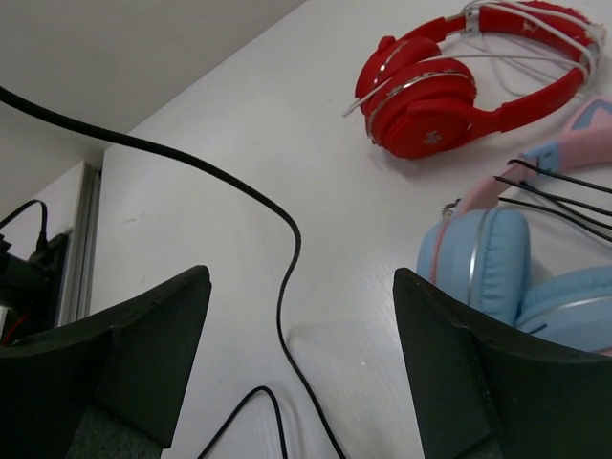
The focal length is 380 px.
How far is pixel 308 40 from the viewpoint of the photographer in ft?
1.854

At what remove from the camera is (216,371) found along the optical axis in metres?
0.315

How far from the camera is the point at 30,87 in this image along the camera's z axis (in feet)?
1.947

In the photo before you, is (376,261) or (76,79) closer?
(376,261)

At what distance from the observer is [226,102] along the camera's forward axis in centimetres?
57.7

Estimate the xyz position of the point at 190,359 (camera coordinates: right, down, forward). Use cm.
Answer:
(-4.2, 4.5, 12.8)

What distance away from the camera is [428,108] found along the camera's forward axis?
0.276m

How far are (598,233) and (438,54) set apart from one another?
0.195 metres

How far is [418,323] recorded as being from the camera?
114 millimetres

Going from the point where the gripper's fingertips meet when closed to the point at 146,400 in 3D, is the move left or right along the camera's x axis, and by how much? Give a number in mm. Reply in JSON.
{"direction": "left", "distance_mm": 37}

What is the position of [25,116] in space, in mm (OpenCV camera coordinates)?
(-483, -185, 620)

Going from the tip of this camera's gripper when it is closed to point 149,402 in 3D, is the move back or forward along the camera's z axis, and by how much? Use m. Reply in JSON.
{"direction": "back", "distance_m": 0.052}

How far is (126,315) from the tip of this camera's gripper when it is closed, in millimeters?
70

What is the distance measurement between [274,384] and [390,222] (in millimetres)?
159

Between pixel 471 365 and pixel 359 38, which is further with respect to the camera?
pixel 359 38

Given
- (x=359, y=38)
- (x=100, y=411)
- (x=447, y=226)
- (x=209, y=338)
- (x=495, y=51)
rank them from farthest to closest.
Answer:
(x=359, y=38) > (x=495, y=51) > (x=209, y=338) > (x=447, y=226) > (x=100, y=411)

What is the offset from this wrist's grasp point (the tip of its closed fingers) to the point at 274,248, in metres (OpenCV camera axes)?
(-0.032, 0.001, 0.213)

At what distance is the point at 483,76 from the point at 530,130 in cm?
8.8

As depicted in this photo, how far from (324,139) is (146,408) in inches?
14.15

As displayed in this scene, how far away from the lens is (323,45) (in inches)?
21.08

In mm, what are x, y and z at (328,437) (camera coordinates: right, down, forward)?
(9, 139, 246)

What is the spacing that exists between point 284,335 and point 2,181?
67.8cm

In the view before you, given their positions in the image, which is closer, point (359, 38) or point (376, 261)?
point (376, 261)

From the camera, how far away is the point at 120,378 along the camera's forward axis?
0.082 meters

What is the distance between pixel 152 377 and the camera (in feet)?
0.323

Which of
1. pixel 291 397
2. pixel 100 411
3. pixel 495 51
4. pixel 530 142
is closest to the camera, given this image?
pixel 100 411

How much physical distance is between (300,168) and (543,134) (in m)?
0.228
